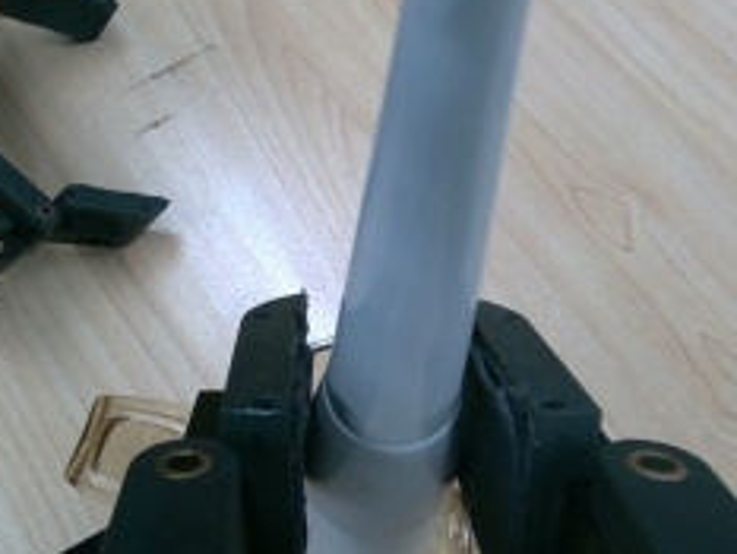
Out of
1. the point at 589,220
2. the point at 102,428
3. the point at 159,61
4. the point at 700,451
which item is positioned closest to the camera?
the point at 102,428

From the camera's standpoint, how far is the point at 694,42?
291mm

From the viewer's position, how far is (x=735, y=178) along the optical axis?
10.58 inches

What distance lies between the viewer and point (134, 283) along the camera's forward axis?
246 mm

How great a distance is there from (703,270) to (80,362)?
224 mm

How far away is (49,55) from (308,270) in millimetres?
148

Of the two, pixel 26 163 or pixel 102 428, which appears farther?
pixel 26 163

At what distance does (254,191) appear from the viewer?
10.34 inches

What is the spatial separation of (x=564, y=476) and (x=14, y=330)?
0.719ft

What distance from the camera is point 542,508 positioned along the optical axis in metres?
0.077

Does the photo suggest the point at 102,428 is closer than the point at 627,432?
Yes

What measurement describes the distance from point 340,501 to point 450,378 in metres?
0.024

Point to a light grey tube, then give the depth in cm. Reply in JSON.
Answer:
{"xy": [431, 197], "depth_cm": 7.8}

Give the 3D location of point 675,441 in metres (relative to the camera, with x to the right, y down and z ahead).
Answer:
(0.101, 0.054, 0.231)

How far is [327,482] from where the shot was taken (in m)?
0.092

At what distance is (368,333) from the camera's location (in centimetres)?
8.4

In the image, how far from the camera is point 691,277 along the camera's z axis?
0.254m

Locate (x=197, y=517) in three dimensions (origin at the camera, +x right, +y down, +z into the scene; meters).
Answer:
(-0.016, 0.022, 0.061)
